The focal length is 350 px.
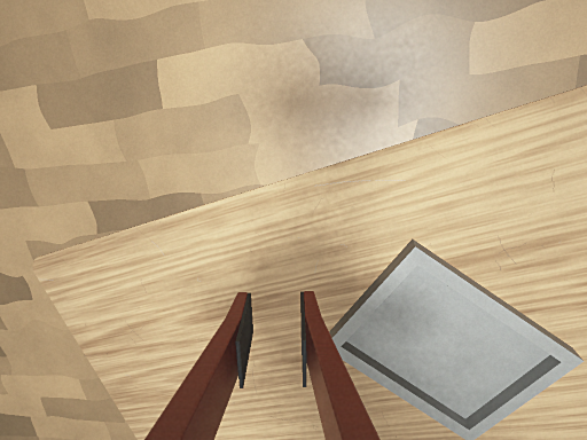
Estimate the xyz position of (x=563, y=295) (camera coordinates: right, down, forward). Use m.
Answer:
(0.152, 0.042, 0.195)

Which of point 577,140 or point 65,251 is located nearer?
point 577,140

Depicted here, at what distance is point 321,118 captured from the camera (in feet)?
0.609

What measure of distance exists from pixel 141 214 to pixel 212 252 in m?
0.052

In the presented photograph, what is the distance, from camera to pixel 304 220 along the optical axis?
20.6 centimetres

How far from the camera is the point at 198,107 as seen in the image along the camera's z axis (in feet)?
0.639

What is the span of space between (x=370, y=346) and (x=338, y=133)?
0.137 m

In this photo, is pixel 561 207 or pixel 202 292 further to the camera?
pixel 202 292

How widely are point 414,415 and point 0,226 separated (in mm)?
322

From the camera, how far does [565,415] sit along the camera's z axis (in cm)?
22.2

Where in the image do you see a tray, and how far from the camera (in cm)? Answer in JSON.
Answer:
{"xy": [448, 344], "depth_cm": 21.5}

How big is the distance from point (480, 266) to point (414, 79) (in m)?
0.110

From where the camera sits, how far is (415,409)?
0.240 m

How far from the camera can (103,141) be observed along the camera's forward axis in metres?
0.212

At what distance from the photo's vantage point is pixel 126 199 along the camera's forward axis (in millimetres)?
223

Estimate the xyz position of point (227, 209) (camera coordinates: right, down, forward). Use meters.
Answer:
(-0.040, -0.007, 0.212)

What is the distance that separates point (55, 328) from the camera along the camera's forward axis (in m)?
0.274

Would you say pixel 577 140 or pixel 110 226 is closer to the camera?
pixel 577 140
